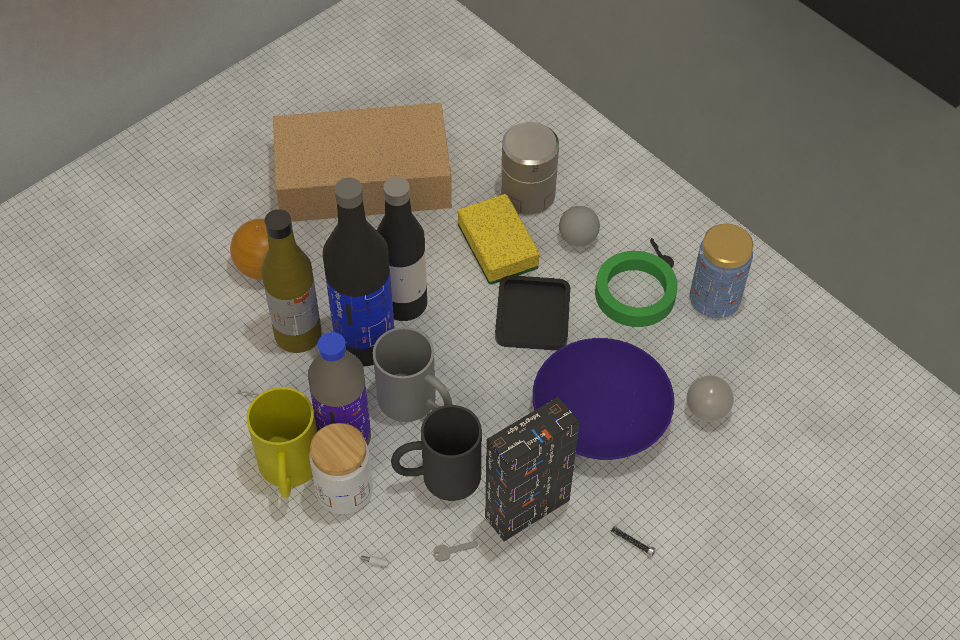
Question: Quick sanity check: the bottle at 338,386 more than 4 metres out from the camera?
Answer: No

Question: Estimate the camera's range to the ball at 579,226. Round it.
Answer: It's 1.9 metres away.

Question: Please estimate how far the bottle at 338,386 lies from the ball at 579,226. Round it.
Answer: Roughly 0.4 metres in a straight line.

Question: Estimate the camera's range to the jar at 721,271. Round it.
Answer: The depth is 1.7 metres.

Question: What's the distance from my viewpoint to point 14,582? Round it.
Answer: Around 1.6 metres.

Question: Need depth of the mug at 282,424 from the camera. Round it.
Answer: About 1.7 metres.

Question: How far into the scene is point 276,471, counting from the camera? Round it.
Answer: About 1.7 metres.

